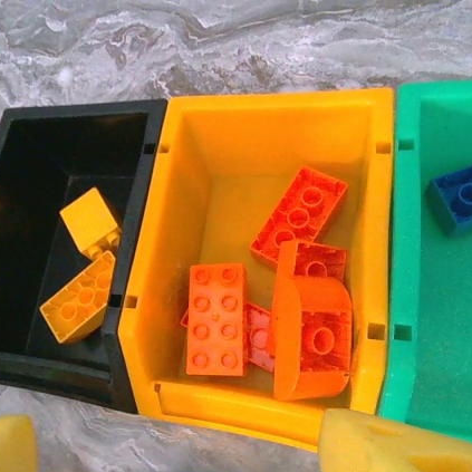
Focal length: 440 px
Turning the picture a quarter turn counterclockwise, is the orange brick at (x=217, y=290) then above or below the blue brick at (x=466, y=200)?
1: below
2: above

1

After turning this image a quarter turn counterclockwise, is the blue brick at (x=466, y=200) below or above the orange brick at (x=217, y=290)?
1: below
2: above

2

